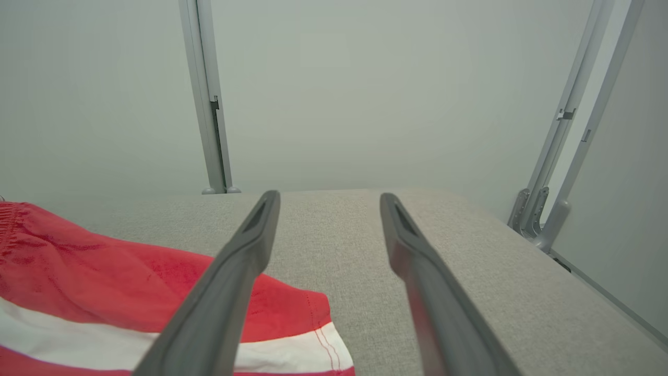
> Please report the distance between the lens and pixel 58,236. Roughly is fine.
~0.22 metres
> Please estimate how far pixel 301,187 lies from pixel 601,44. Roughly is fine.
~0.94 metres
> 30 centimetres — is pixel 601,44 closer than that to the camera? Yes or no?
no
